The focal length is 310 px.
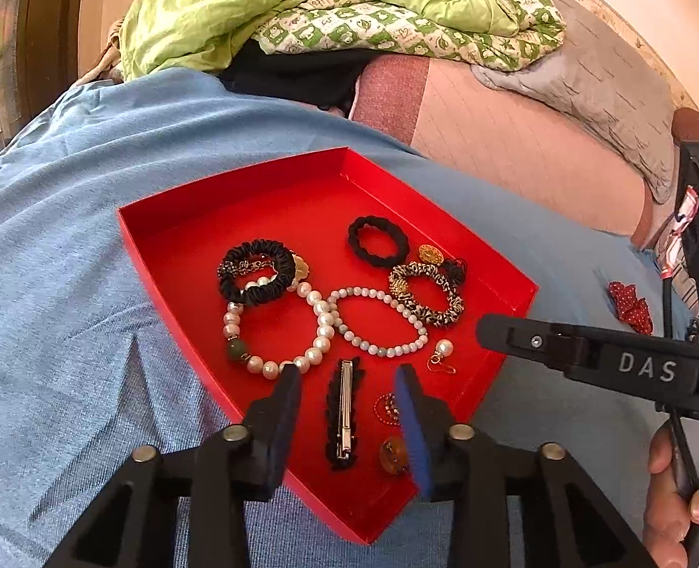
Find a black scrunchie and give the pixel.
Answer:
(255,278)

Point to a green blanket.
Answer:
(261, 8)

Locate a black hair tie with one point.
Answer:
[377, 240]

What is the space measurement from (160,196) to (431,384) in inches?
8.82

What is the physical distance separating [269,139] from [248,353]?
294 millimetres

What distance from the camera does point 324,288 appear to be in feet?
0.70

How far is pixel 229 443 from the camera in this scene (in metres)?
0.07

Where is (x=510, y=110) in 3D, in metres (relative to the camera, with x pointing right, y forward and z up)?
(0.284, 0.439, 0.309)

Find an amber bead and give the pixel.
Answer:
[393, 456]

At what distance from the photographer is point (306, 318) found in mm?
192

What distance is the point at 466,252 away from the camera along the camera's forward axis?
0.27m

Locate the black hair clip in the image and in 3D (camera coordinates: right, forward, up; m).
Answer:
(343, 413), at (-0.003, 0.151, -0.066)

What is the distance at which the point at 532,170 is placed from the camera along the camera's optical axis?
0.49 metres

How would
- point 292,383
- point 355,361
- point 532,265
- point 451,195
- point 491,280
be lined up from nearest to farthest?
point 292,383 < point 355,361 < point 491,280 < point 532,265 < point 451,195

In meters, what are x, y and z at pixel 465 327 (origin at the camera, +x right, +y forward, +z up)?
(0.087, 0.223, -0.033)

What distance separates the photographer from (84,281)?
157mm

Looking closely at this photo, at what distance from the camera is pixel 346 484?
0.13 m

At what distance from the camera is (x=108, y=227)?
19.1cm

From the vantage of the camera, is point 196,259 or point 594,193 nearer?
point 196,259

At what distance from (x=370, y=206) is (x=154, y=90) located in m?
0.39

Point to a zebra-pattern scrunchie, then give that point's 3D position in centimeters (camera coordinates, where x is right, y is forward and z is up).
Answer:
(428,293), at (6.1, 23.6, -0.7)

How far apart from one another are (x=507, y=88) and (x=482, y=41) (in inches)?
3.80

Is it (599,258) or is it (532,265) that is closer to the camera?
(532,265)
